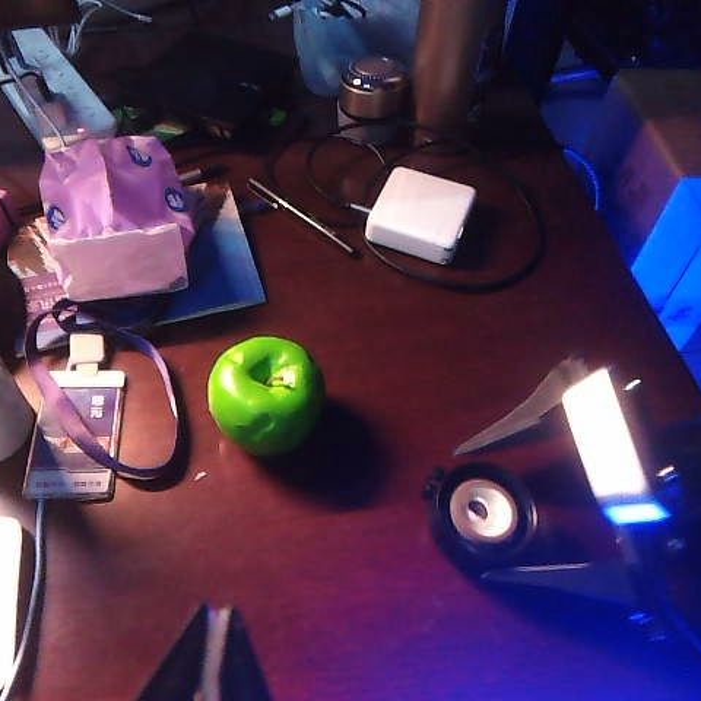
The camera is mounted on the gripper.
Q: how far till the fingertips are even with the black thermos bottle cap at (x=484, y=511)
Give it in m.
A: 0.249 m more.
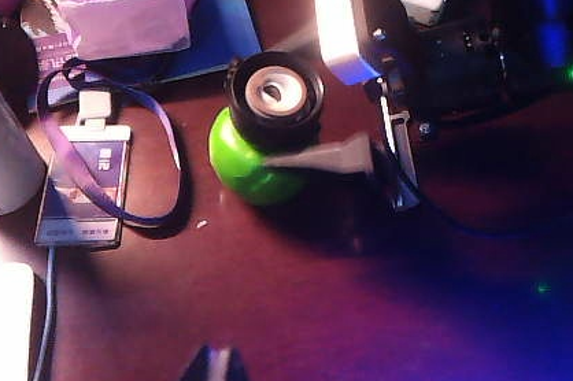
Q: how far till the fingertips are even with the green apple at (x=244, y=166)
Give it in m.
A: 0.290 m more.
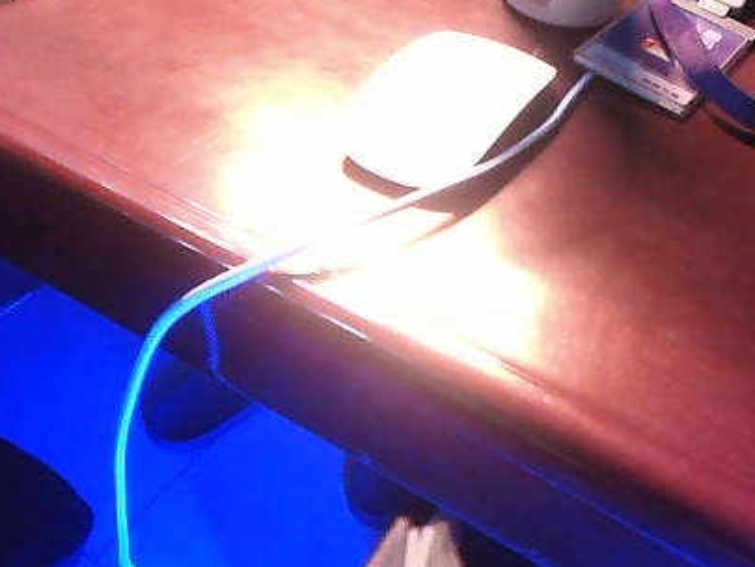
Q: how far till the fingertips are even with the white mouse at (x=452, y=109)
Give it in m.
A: 0.238 m more.
